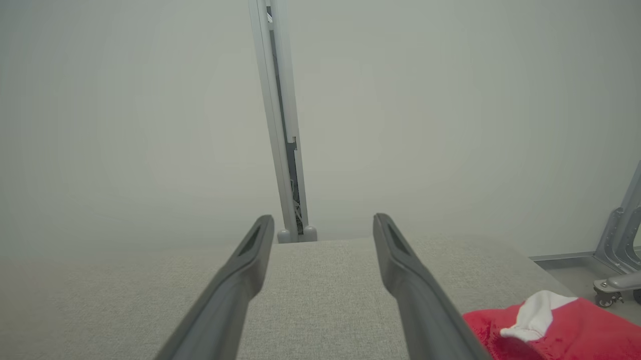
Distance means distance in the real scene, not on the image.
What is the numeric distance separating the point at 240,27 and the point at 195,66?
0.447ft

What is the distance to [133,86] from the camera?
572 millimetres

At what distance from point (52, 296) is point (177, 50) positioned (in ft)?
1.721

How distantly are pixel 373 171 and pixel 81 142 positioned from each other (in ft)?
2.504

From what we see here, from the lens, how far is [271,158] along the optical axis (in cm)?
64.6

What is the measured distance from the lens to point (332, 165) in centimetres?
65.9

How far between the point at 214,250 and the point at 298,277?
7.41 inches

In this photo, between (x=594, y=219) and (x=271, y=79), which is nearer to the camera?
(x=271, y=79)

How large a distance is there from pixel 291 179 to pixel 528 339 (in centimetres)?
58.6

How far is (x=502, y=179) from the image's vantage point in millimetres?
669

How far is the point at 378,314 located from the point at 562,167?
0.750m

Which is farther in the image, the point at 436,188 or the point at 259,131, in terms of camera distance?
the point at 436,188

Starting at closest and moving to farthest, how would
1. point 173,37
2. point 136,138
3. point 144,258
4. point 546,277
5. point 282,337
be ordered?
1. point 282,337
2. point 546,277
3. point 144,258
4. point 173,37
5. point 136,138

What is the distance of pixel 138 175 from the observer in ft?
2.145

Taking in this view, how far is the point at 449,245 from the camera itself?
391 millimetres

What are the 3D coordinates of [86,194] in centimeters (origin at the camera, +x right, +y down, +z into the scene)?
(-65.0, -1.4, 67.0)

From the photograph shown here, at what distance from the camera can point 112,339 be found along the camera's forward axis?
0.824 ft

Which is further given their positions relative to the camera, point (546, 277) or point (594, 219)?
point (594, 219)

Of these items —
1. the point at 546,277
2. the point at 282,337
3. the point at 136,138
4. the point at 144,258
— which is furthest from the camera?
the point at 136,138

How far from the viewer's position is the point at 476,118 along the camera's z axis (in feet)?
1.996

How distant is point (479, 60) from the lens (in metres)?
0.559

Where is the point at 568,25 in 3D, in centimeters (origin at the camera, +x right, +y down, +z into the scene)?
(56.8, -40.0, 52.3)

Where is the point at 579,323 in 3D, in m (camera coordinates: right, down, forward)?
(0.216, 0.103, 0.193)
